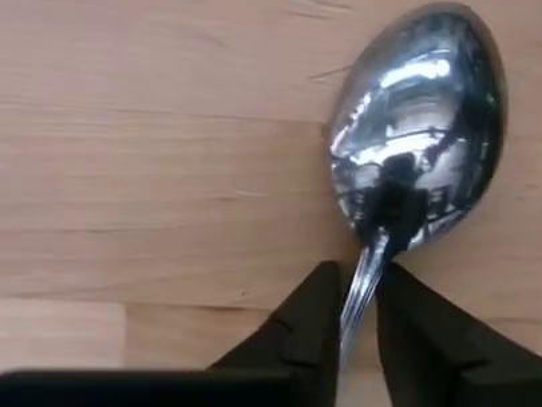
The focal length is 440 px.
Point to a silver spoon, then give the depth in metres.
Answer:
(422, 113), 0.088 metres

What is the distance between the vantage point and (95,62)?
105 mm

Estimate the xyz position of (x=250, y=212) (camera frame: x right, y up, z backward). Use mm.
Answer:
(-5, -2, -106)

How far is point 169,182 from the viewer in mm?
106

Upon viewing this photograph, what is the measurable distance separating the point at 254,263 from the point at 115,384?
7.1 centimetres

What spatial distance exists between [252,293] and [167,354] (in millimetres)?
25

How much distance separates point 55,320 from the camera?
109 mm

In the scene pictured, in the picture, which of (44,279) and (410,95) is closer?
(410,95)

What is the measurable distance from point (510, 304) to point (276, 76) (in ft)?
0.27

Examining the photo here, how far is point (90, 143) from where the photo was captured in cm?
10.6

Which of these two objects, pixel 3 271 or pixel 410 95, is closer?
pixel 410 95

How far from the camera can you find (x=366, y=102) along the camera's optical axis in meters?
0.09

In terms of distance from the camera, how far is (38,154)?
0.11 m

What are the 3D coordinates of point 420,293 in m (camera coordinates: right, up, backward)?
(0.028, -0.017, -0.079)

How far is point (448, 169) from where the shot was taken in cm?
8.7

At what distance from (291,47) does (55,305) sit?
0.08m

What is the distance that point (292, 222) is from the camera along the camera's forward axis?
105 millimetres
